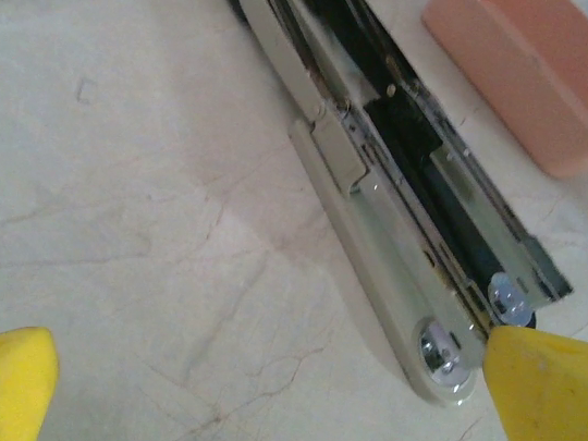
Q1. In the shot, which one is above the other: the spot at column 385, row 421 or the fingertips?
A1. the fingertips

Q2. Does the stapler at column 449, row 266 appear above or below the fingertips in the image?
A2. above

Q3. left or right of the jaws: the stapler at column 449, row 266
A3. right

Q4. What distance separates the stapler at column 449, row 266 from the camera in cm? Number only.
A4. 19

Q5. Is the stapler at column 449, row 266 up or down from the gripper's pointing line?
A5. down

